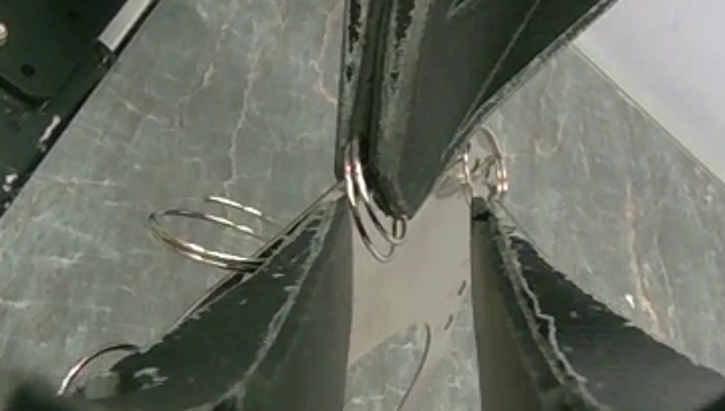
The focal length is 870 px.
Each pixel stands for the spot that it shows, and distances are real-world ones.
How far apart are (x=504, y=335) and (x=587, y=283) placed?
524 millimetres

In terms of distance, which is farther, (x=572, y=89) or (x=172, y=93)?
(x=572, y=89)

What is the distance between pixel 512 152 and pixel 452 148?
438 mm

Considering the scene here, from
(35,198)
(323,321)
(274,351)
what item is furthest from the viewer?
(35,198)

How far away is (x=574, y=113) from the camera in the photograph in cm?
66.3

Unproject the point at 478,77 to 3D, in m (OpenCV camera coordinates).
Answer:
(0.024, -0.026, 0.175)

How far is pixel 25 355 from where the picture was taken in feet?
1.200

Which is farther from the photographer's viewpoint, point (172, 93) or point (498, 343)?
point (172, 93)

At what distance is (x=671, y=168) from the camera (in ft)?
2.375

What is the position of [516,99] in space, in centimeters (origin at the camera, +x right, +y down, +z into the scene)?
(11.3, -7.7, 62.2)

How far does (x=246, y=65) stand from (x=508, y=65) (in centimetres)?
32.2

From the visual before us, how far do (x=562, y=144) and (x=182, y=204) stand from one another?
1.043ft

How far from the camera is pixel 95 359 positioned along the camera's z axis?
1.254 ft

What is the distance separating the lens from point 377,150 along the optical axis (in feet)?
0.524

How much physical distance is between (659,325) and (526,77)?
504mm

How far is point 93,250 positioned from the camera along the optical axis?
0.397 metres

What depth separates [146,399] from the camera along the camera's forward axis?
0.235 feet

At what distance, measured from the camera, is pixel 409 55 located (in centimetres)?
15.6

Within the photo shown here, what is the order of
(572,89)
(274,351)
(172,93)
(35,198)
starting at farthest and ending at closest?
(572,89), (172,93), (35,198), (274,351)

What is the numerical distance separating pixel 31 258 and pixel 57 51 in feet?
0.321

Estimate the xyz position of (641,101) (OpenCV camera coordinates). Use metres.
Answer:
(0.241, -0.089, 0.730)

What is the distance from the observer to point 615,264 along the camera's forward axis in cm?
62.7
